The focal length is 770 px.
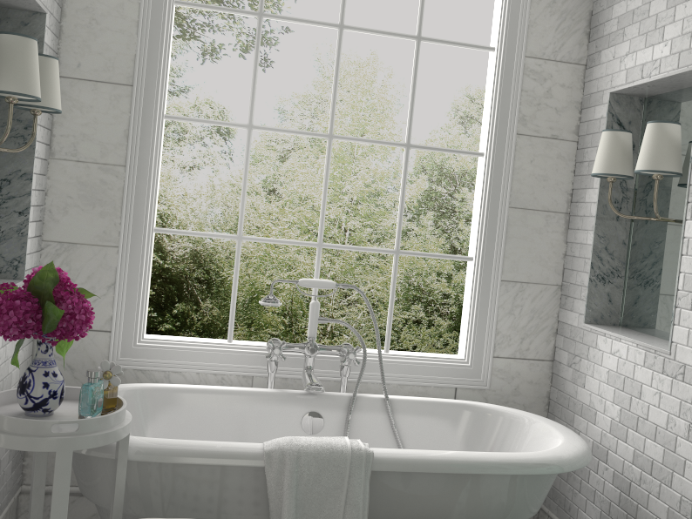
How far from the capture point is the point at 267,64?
857 cm

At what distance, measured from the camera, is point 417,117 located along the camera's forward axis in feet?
29.2

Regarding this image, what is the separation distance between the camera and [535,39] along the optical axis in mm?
3768

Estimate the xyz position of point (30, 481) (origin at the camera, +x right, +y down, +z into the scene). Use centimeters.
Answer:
(-142, 100, 352)

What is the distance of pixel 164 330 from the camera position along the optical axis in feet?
28.2

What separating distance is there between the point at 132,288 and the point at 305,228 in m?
5.29

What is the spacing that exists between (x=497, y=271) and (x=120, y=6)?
2149 millimetres

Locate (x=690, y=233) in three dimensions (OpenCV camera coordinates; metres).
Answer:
(1.29, -0.10, 2.87)

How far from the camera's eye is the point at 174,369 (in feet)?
11.8

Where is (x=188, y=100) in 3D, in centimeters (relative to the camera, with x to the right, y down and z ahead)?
(-172, -174, 846)

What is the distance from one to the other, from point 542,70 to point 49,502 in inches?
122

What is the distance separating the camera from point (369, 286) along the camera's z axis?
29.4 feet

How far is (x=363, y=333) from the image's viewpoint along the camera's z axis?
29.5 ft

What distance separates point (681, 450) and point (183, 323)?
655 cm

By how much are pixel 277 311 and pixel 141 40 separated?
18.2 ft

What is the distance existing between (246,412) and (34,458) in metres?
1.00

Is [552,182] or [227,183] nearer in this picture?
[552,182]

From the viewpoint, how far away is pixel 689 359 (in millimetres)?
2815

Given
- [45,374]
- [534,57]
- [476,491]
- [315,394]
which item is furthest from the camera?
[534,57]

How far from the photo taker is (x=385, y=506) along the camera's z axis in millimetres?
2733

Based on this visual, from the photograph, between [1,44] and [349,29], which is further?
[349,29]

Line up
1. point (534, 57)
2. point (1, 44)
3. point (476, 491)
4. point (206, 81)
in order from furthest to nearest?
point (206, 81)
point (534, 57)
point (476, 491)
point (1, 44)

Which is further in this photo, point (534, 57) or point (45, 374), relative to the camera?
point (534, 57)
